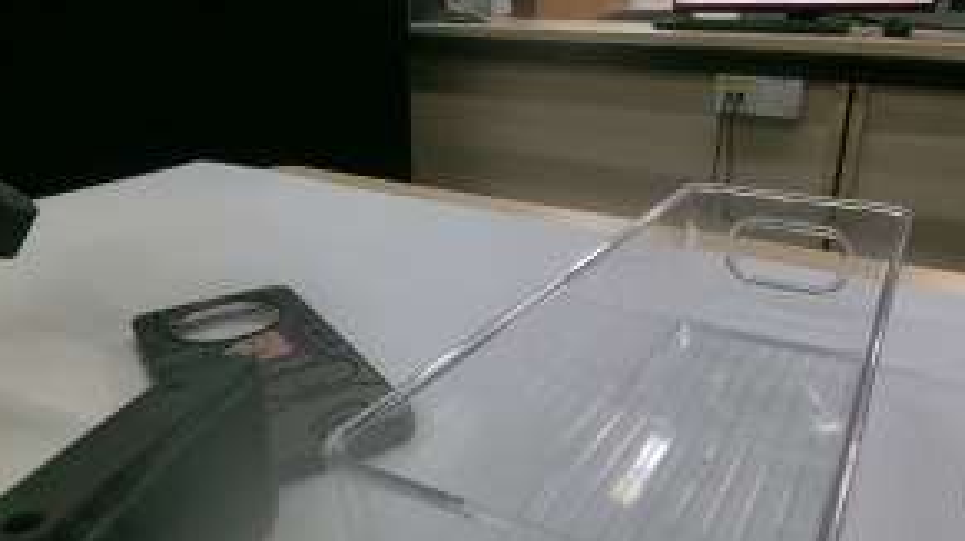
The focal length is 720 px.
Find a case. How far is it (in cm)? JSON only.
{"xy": [598, 509], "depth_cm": 24.1}
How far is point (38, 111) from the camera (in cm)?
121.3
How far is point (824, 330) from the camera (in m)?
0.343
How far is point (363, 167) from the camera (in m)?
1.551
